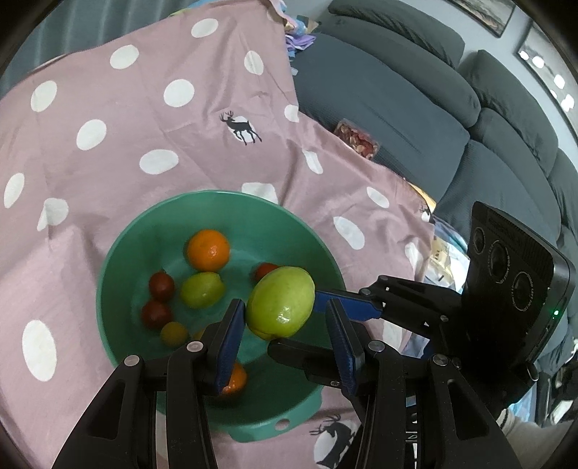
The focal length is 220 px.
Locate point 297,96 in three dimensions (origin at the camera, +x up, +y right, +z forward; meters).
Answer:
(0.414, 0.028, 0.515)

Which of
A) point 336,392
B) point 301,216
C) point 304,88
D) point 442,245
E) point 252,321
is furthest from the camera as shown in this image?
point 304,88

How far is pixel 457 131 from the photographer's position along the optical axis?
19.33 inches

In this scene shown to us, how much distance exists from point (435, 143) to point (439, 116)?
0.391ft

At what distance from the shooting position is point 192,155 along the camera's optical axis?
33.4 cm

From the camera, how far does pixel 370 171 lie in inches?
20.48

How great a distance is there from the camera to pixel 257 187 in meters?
0.34

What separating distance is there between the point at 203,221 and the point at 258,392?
17.7 cm

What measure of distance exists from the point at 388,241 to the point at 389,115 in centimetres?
39.7

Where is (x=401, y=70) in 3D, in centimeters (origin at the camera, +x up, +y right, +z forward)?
(59.4, 38.4, 49.8)

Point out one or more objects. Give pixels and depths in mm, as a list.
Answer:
- bowl (145, 245): 181 mm
- big green fruit (280, 303): 109 mm

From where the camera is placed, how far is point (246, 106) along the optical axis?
0.42 m

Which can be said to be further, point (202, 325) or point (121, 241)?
point (202, 325)

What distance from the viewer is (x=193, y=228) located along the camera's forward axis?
0.723ft

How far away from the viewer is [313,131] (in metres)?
0.53

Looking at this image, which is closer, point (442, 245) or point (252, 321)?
point (252, 321)

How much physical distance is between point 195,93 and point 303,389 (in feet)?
1.71

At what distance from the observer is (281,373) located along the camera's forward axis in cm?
18.3
